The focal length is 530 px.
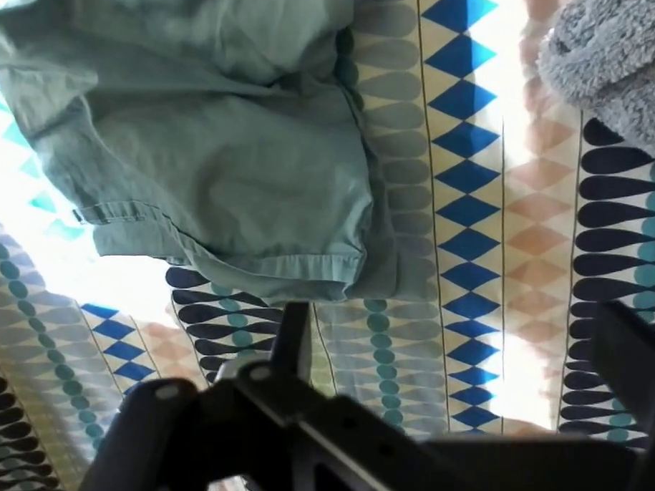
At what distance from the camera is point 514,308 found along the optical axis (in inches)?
14.69

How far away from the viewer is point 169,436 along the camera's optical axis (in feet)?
0.313

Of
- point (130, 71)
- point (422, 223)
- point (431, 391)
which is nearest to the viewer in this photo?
point (130, 71)

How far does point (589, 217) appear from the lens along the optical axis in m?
0.324

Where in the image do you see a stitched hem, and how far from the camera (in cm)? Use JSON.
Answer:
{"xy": [308, 266], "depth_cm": 31.8}

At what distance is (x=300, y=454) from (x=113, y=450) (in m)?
0.032

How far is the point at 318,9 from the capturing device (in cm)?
27.1

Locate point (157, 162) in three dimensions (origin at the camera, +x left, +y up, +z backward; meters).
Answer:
(0.096, 0.047, -0.304)

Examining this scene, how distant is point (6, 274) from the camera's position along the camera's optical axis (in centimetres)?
46.1

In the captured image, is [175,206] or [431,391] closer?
[175,206]

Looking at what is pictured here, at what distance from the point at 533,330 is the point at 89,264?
35.1 centimetres

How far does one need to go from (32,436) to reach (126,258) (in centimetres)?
30.2

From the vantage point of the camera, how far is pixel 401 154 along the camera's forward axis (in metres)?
0.333

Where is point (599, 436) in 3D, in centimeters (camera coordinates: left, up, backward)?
(-22.1, -15.6, -41.5)

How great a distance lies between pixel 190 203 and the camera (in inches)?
12.25

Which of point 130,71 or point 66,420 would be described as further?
point 66,420

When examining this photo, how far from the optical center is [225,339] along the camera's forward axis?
450 mm

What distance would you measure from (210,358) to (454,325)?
215 mm
